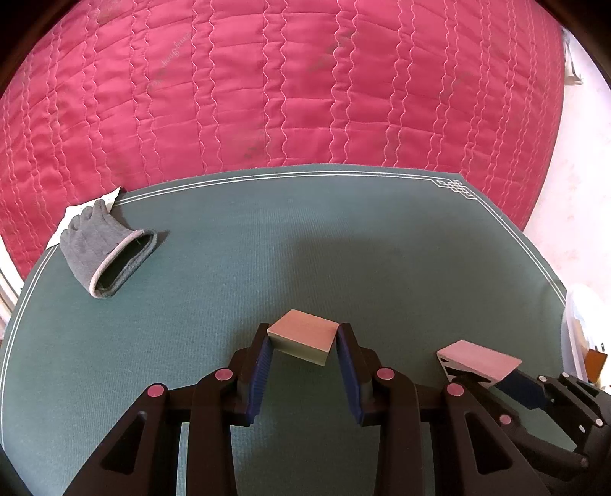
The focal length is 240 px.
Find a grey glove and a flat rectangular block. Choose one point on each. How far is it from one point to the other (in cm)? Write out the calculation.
Grey glove: pixel (105, 248), depth ≈ 17.2 cm
Flat rectangular block: pixel (302, 336), depth ≈ 10.5 cm
Difference in the image plane ≈ 20.5 cm
Depth difference = 17.2 − 10.5 = 6.7 cm
Straight-line distance = √(difference in the image plane² + depth difference²) = √(20.5² + 6.7²) = 21.6 cm
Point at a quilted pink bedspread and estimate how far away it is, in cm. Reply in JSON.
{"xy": [286, 84], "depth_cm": 25.4}
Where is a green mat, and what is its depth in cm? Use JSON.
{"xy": [344, 237], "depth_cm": 21.8}
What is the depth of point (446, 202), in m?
0.290
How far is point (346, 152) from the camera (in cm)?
34.1
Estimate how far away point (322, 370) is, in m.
0.131
